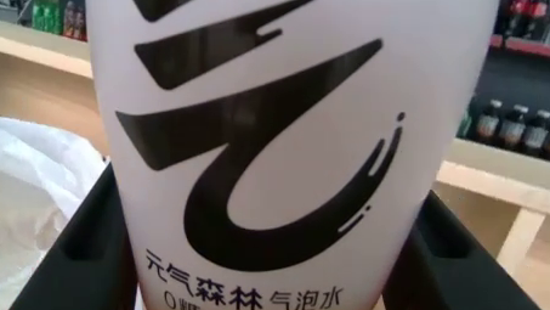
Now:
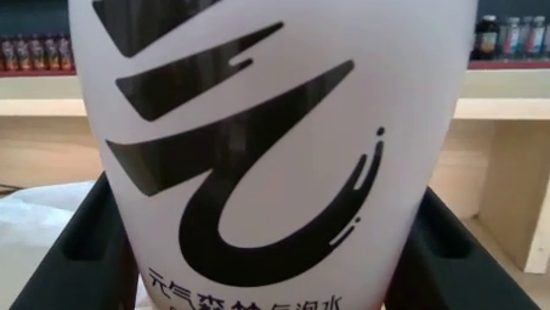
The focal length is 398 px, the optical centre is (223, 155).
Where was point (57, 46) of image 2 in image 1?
hidden
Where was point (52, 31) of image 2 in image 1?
hidden
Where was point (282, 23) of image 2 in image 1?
moved
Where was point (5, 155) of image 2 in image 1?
[27, 99]
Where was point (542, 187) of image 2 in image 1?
hidden
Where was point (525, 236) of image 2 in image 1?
out of view
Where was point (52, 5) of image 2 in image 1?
out of view
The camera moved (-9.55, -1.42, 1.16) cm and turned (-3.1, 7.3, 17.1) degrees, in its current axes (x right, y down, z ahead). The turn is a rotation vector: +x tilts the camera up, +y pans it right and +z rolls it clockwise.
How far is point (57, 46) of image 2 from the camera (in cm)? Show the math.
Same point in image 1: hidden, so can't triangulate
Estimated depth ≈ 184.6 cm
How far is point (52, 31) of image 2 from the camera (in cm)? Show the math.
Same point in image 1: hidden, so can't triangulate
Estimated depth ≈ 199.2 cm
